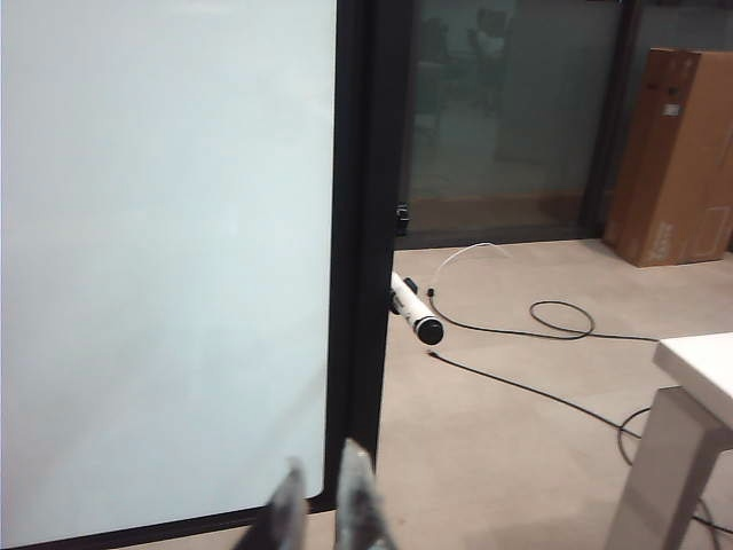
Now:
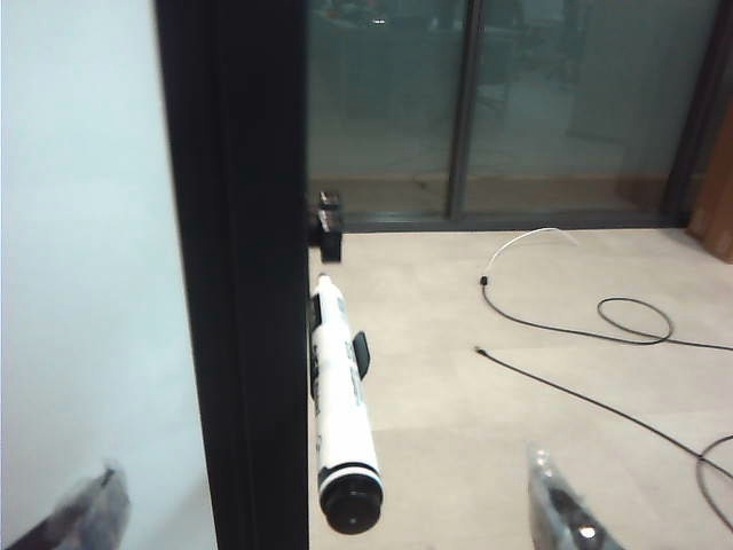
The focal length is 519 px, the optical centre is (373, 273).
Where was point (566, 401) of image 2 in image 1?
[508, 391]
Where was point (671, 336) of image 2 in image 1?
[593, 331]
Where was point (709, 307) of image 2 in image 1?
[623, 305]
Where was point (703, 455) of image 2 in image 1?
[623, 426]
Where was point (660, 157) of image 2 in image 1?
[575, 177]
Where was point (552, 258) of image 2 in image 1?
[488, 269]
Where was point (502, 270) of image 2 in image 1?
[445, 283]
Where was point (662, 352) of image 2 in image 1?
[586, 345]
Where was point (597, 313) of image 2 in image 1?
[529, 315]
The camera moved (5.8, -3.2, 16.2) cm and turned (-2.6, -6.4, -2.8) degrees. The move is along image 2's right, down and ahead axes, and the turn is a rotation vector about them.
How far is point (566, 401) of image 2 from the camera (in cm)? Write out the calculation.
Match in image 1: (508, 391)
Lens distortion: small
Without the rotation = (508, 391) rotated by (2.6, 6.4, 2.8) degrees = (565, 378)
Shift in y = 378 - 401 = -23 px
Pixels from centre = 378 - 273 = 105 px
Depth = (focal length · move down - pixels from centre · move ahead) / shift = (519 · (-3.2) - 105 · 16.2) / (-23) = (-1660.8 - 1701) / (-23) = -3361.8 / (-23) = 146.2 cm
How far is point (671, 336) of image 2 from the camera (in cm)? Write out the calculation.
Match in image 1: (593, 331)
Lens distortion: small
Without the rotation = (593, 331) rotated by (2.6, 6.4, 2.8) degrees = (661, 322)
Shift in y = 322 - 336 = -14 px
Pixels from centre = 322 - 273 = 49 px
Depth = (focal length · move down - pixels from centre · move ahead) / shift = (519 · (-3.2) - 49 · 16.2) / (-14) = (-1660.8 - 793.8) / (-14) = -2454.6 / (-14) = 175.3 cm
